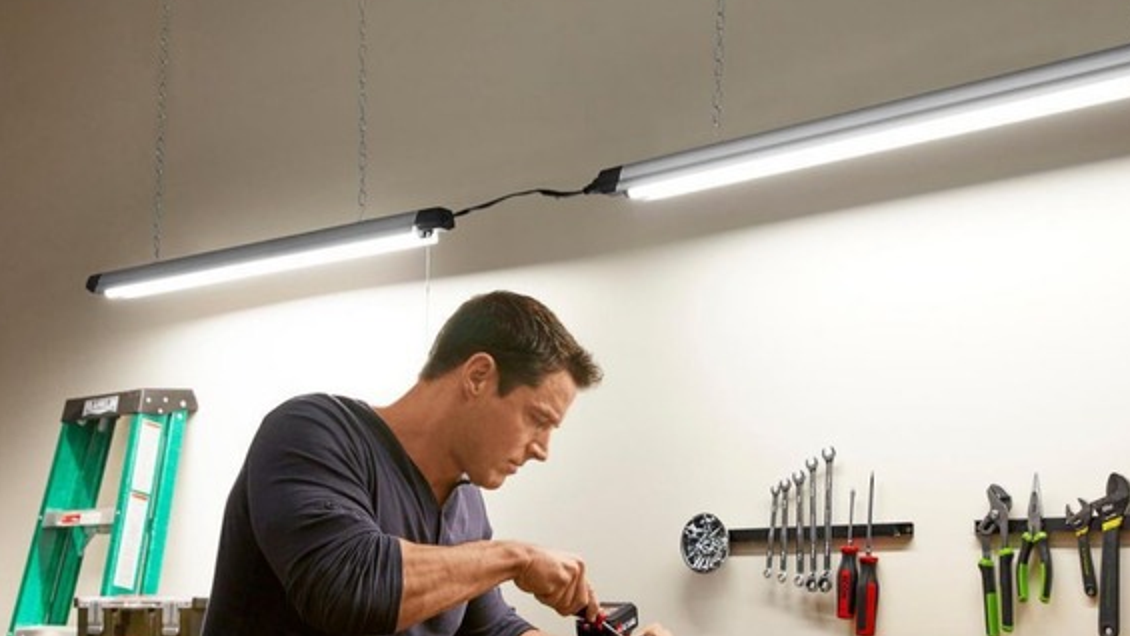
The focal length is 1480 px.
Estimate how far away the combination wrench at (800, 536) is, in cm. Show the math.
Edge pixels: (799, 471), (799, 587)
Physical span across the line of sight ≈ 28.5 cm
Apparent span = 587 - 471 = 116 px
Depth = focal length × physical span / apparent span = 1480 × 28.5 / 116 = 363.6 cm
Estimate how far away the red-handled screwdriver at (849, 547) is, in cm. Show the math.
Edge pixels: (853, 489), (843, 619)
Physical span across the line of sight ≈ 30.9 cm
Apparent span = √((853 - 843)² + (619 - 489)²) = 130 px
Depth = focal length × physical span / apparent span = 1480 × 30.9 / 130 = 351.8 cm
